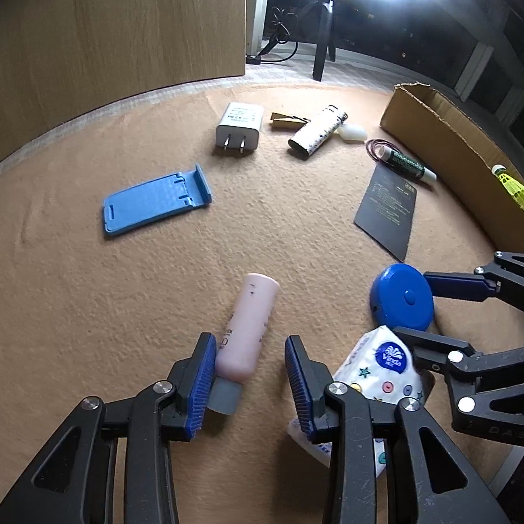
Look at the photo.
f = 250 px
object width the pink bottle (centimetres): 1.9
